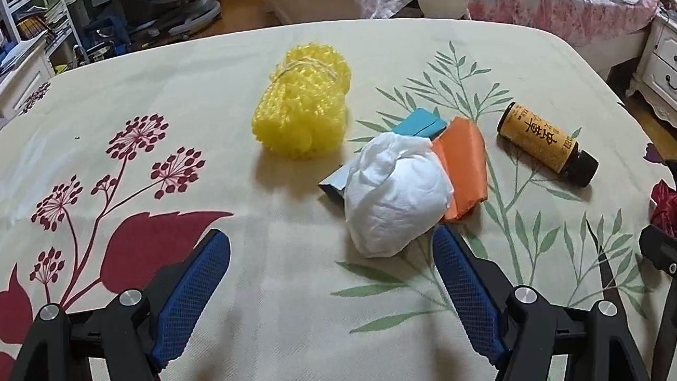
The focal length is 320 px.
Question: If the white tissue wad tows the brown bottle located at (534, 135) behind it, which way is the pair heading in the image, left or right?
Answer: left

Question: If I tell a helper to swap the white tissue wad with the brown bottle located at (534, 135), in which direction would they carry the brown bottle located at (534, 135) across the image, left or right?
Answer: left

